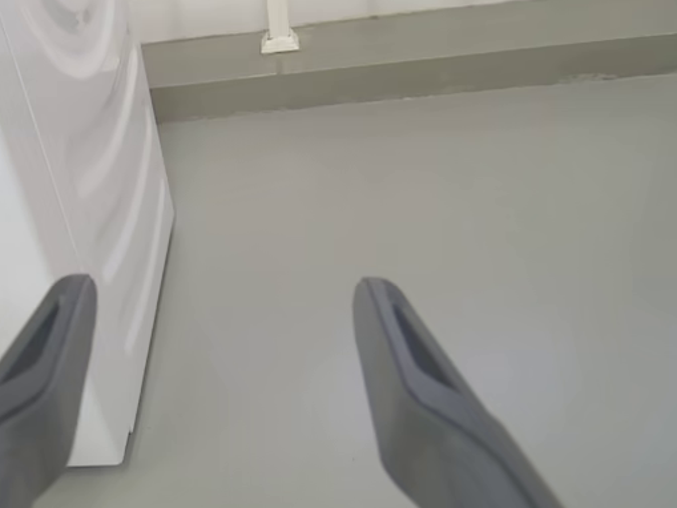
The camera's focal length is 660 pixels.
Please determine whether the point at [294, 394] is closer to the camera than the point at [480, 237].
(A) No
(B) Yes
B
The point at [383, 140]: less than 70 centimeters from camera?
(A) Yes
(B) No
B
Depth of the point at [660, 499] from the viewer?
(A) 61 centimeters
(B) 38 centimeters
A
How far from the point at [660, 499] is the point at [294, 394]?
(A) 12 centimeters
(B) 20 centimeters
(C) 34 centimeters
C
